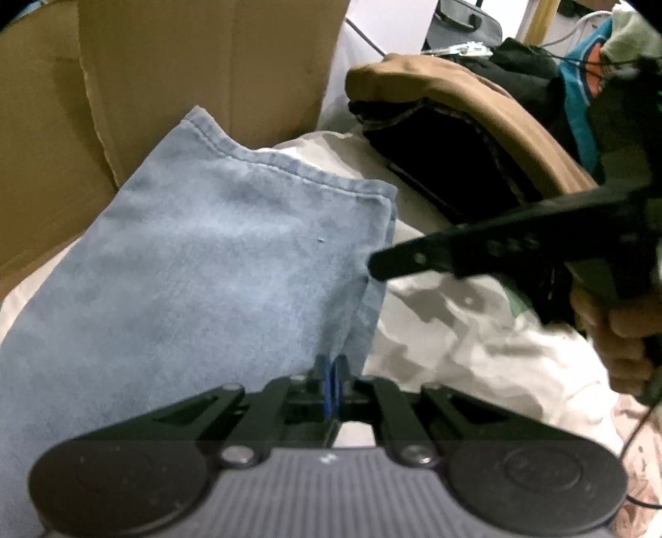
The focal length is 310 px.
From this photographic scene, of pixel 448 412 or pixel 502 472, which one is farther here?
pixel 448 412

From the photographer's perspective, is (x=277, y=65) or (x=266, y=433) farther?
(x=277, y=65)

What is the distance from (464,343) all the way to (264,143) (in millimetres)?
260

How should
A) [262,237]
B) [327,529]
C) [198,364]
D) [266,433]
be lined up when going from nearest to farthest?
[327,529], [266,433], [198,364], [262,237]

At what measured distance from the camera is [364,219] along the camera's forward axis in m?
0.20

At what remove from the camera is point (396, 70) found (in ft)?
0.66

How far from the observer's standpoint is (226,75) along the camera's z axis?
0.20m

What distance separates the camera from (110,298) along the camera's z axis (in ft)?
0.49

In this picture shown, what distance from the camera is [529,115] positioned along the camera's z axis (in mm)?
195

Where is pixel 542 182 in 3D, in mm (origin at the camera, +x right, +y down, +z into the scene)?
(144, -73, 161)

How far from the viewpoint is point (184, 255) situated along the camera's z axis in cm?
16.9

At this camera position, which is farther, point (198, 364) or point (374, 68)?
point (374, 68)

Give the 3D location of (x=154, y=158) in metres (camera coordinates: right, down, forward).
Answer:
(-0.131, -0.099, 0.188)

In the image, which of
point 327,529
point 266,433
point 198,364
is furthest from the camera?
point 198,364

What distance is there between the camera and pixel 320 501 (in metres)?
0.05

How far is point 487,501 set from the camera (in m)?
0.04

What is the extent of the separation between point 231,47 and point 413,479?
0.29 m

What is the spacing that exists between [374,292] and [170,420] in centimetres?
12.9

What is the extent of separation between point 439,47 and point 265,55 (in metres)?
0.48

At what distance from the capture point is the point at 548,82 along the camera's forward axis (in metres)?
0.30

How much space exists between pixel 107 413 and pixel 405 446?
145 mm

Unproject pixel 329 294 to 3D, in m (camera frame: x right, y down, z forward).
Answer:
(0.000, 0.002, 0.177)

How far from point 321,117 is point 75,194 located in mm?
262
